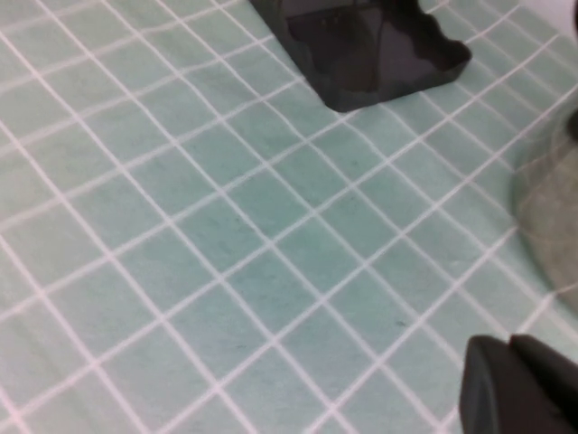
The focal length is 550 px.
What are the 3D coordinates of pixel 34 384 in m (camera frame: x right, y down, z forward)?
(-0.116, 0.072, 0.255)

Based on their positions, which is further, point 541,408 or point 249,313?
point 249,313

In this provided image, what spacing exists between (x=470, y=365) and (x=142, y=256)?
222 mm

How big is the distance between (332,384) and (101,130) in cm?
20.4

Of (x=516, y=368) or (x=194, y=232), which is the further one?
(x=194, y=232)

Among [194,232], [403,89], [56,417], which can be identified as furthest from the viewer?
[403,89]

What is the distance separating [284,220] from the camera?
0.34m

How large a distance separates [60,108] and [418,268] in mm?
242

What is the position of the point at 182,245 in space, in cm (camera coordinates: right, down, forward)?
(-5.9, 1.0, 31.0)

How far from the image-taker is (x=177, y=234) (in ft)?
1.03

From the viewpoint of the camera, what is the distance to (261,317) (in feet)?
0.98

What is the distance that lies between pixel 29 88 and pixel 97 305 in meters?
0.15

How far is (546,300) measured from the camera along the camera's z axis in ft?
1.15

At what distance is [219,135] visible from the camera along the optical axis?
358 millimetres

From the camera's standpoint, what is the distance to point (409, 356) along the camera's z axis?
30.7 cm

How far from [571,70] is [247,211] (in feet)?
1.10

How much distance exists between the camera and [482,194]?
38.4 centimetres

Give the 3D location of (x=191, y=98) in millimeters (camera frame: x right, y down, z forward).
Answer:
(-64, -88, 369)

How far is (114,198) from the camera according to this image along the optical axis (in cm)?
31.6

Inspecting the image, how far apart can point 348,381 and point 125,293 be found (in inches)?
4.97

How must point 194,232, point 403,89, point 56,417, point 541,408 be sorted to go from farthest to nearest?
point 403,89
point 194,232
point 56,417
point 541,408

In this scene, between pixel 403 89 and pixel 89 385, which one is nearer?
pixel 89 385

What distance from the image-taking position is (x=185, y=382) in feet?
0.89
